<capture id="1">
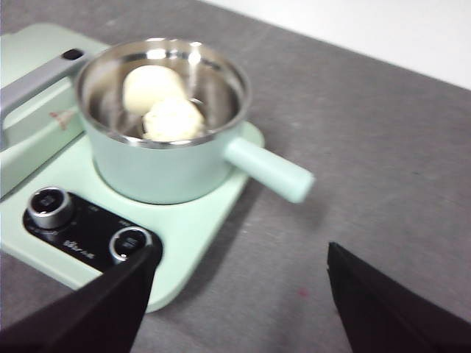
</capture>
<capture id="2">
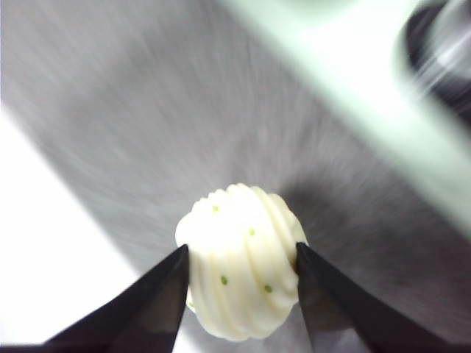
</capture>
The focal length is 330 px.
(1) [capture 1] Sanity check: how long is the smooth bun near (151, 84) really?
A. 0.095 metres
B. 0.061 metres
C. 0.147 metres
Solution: B
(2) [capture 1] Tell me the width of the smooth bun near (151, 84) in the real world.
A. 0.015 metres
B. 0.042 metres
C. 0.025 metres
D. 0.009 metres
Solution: B
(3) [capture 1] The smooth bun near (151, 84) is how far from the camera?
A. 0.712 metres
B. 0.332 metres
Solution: B
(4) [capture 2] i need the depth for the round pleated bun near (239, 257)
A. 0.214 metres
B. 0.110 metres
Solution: B
